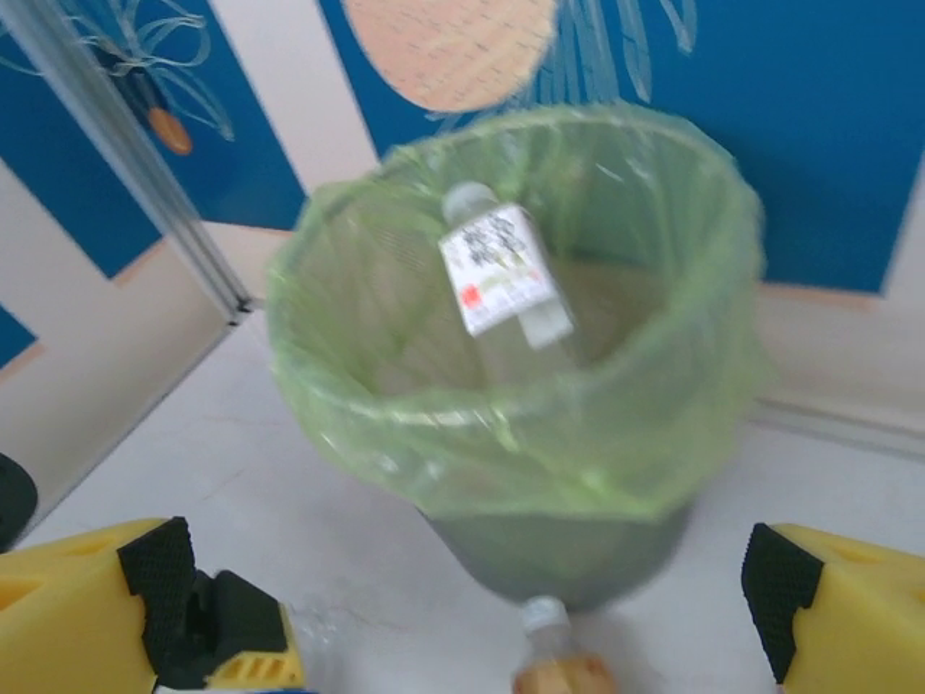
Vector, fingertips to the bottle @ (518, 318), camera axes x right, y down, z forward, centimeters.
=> (3.4, -5.1, 24.8)
